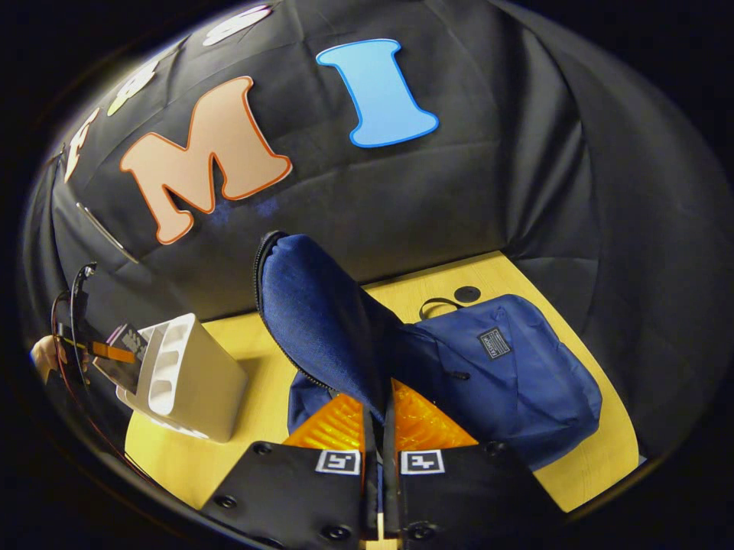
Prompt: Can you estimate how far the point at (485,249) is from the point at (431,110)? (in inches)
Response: Roughly 14.3in.

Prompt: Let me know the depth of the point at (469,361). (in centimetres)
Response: Around 29.7cm.

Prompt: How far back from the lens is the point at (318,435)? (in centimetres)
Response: Around 7.9cm.

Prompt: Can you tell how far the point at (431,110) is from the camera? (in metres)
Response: That's 0.319m.

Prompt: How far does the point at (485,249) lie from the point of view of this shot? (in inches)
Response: I'd estimate 20.2in.

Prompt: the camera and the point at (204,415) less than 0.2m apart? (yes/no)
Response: No.

